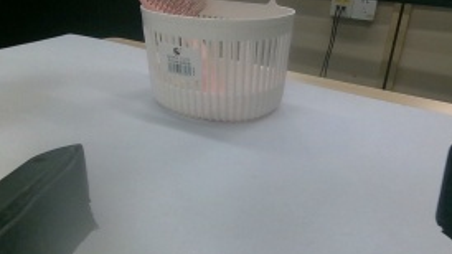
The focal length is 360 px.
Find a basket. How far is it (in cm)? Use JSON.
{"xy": [216, 51], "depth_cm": 31.7}
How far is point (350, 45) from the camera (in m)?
1.471
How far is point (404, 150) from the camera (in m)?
0.316
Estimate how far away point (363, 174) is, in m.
0.281
